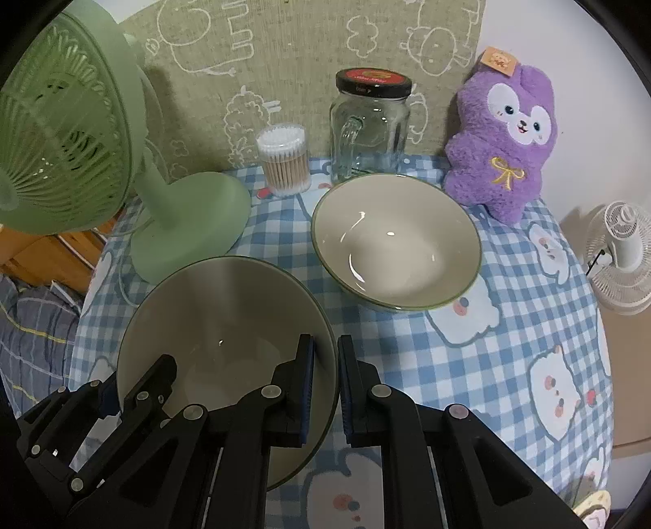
**Give an estimate of the distance between the cloth at column 487, row 345 and the surface at column 190, row 304. Tell me briefly.**
Just about 9.6 in.

**The cloth at column 487, row 345 is how far from the camera? Tell me briefly.**
Looks like 7.5 in.

**Please tell me the depth of the surface at column 314, row 86 as seen from the camera. Answer in a sentence.**
It's about 9.1 in away.

